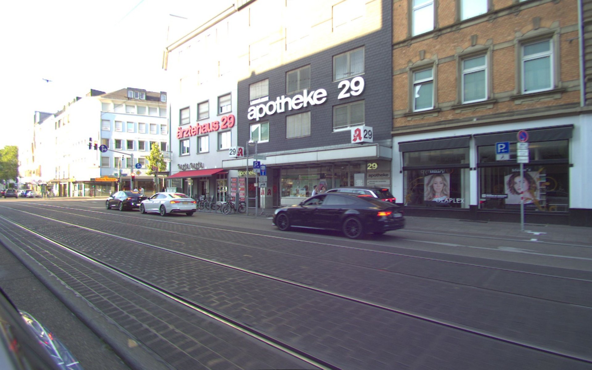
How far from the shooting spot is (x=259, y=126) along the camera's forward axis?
23.5 meters

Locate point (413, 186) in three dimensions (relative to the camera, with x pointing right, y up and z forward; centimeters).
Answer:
(718, -11, 1802)

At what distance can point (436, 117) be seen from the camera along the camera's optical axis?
1502cm

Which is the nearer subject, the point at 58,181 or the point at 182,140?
the point at 182,140

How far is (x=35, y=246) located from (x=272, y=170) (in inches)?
663

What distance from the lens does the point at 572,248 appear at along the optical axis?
818cm

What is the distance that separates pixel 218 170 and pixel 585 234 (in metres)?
22.8

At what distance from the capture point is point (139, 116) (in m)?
54.3

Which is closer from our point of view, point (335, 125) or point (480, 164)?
point (480, 164)

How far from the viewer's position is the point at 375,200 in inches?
354

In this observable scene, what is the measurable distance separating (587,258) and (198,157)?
27.4m

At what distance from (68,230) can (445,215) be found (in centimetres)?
1569

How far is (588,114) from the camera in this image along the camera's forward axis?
11358 millimetres

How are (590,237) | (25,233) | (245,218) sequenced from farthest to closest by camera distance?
(245,218)
(25,233)
(590,237)

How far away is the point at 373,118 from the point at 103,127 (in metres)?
51.0

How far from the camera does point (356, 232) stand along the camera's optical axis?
925cm

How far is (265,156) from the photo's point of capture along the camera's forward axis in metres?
20.7

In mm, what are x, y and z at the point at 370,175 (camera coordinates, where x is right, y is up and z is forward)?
(4430, 452, 17243)

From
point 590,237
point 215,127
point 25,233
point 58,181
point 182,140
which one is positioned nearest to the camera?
point 590,237

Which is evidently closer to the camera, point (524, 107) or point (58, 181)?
point (524, 107)

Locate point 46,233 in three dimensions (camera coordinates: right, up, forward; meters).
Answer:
(-7.90, -1.57, 9.92)

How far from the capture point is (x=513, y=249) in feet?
25.4

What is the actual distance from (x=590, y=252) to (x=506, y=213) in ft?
19.1
